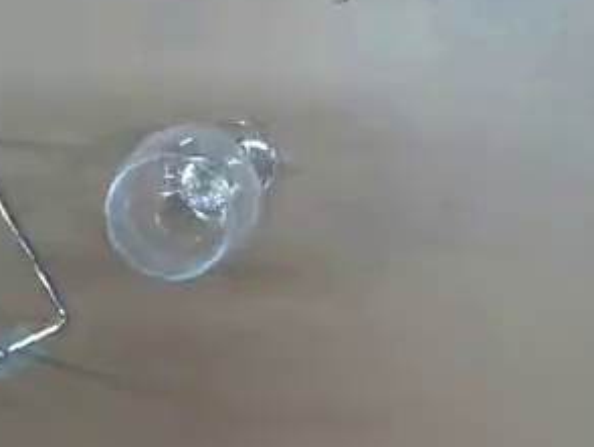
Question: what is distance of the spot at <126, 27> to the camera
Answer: 547 mm

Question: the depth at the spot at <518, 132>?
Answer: 548 mm

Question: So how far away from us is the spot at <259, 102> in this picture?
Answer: 554 mm

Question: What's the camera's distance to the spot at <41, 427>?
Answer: 617 mm

